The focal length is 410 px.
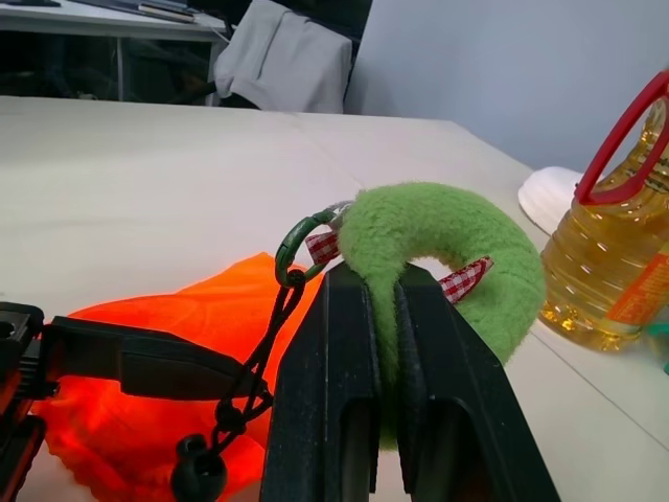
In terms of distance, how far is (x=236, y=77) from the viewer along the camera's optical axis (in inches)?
47.50

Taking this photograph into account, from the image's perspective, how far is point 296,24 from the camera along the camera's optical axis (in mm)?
1137

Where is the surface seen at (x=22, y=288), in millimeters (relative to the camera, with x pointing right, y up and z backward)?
(-187, -23, -250)

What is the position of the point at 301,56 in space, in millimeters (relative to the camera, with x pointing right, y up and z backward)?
(-74, 518, -1101)

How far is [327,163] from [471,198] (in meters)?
0.42

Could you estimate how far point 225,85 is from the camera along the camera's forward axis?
1.23m

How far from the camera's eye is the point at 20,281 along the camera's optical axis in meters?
0.25

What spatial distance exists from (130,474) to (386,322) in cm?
15.4

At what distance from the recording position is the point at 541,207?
1.652 feet

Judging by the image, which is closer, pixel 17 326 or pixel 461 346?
pixel 461 346

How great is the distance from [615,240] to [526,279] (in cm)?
26.6

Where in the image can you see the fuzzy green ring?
(444, 246)

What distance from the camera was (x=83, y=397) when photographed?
6.95 inches

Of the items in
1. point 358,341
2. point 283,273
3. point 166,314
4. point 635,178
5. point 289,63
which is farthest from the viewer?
point 289,63

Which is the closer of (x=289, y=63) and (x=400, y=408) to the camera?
(x=400, y=408)

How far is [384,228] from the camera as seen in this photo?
87 millimetres

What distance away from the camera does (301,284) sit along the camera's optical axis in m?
0.10

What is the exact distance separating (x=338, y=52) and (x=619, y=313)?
0.94 m
